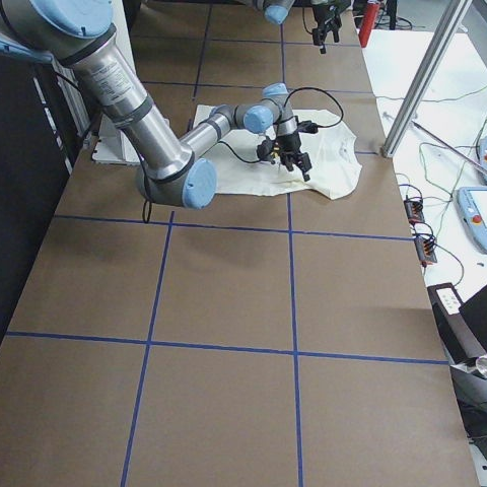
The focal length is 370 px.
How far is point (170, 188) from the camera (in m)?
0.83
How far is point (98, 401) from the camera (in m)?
0.94
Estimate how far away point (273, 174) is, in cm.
138.0
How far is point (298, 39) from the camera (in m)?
1.95
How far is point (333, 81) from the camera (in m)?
1.72
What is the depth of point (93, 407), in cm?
92.7
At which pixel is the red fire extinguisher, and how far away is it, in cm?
(369, 16), 197.1 cm
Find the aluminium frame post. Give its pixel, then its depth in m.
(453, 16), 1.015 m
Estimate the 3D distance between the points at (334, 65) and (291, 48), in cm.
24.5
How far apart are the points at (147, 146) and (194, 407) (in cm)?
63.3
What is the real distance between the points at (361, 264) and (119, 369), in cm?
77.5
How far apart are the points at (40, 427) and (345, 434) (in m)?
0.73
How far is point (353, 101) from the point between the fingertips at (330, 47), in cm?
27.5
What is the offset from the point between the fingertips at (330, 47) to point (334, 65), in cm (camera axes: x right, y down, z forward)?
11.9, -8.5, 33.9
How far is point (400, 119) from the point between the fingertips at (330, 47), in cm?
41.7
